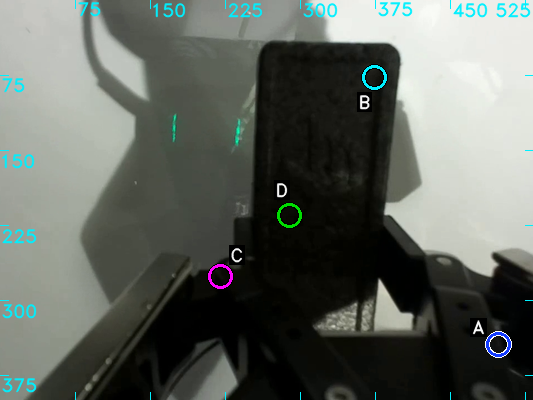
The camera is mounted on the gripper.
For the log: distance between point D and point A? 8.4 cm
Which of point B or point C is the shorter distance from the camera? point C
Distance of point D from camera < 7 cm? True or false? false
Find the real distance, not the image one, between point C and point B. 8.9 cm
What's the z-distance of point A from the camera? 8.6 cm
